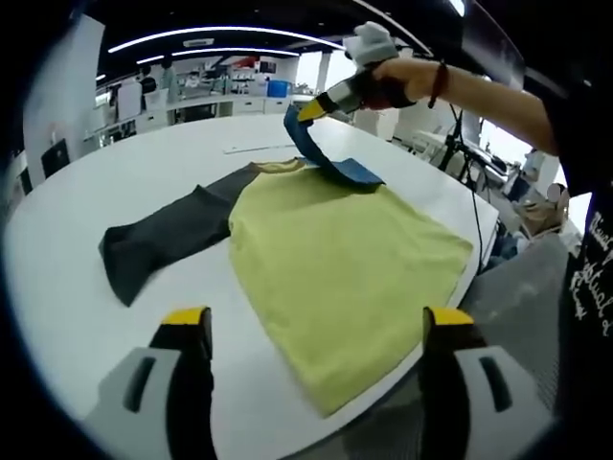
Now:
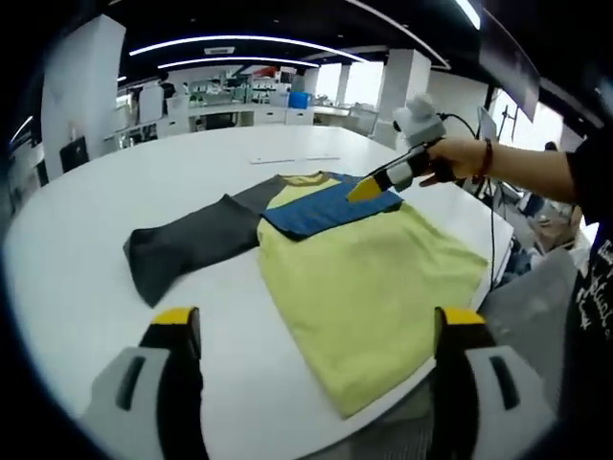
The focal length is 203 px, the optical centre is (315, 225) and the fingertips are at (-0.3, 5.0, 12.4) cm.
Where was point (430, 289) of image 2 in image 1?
[412, 276]
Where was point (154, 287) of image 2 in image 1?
[128, 285]
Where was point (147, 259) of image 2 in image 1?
[121, 257]
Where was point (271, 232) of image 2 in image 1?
[242, 221]
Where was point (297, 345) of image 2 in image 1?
[271, 339]
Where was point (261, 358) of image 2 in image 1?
[236, 354]
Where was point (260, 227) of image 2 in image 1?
[231, 217]
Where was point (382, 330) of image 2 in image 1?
[361, 320]
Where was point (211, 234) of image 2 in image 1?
[183, 227]
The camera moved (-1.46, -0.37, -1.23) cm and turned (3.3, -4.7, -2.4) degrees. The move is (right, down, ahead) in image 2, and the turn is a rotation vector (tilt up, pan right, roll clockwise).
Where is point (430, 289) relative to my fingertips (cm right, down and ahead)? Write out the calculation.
Match in image 1: (412, 276)
Lens distortion: too large to triangulate
Estimated depth ~ 24.3 cm
Right of the camera ~ 16.3 cm
Down from the camera ~ 9.1 cm
From the fingertips = (right, down, depth) - fingertips = (16.3, 9.1, 24.3) - (-0.3, 5.0, 12.4) = (16.6, 4.1, 11.9) cm
Between the fingers? no
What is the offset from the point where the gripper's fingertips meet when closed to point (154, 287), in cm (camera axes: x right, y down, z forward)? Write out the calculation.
Match in image 1: (128, 285)
Lens distortion: too large to triangulate
Estimated depth ~ 18.1 cm
Right of the camera ~ -19.7 cm
Down from the camera ~ 7.6 cm
From the fingertips = (right, down, depth) - fingertips = (-19.7, 7.6, 18.1) - (-0.3, 5.0, 12.4) = (-19.4, 2.6, 5.7) cm
Between the fingers? no
